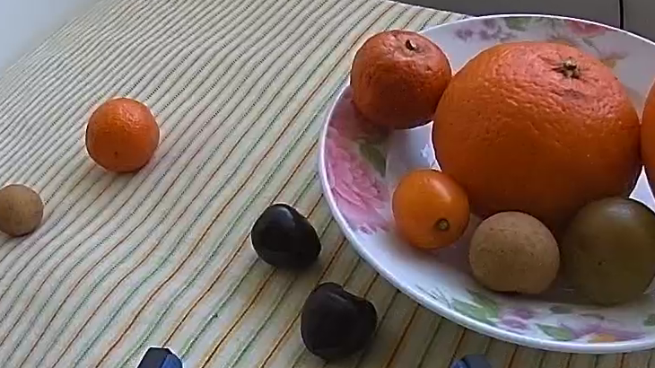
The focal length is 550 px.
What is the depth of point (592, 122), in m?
0.15
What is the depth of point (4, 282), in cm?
22.5
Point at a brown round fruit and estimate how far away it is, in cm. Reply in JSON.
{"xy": [17, 210], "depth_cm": 23.7}
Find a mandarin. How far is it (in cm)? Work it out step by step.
Position in the image: (122, 133)
Edge pixels: (105, 169), (138, 101)
Apparent span = sqrt((138 - 105)^2 + (169 - 101)^2) = 76 px
Physical span: about 3.6 cm
Depth = focal length * physical span / apparent span = 550 * 3.6 / 76 = 26.1 cm
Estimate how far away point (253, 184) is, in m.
0.24
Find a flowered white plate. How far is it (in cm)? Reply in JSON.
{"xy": [370, 157], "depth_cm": 20.3}
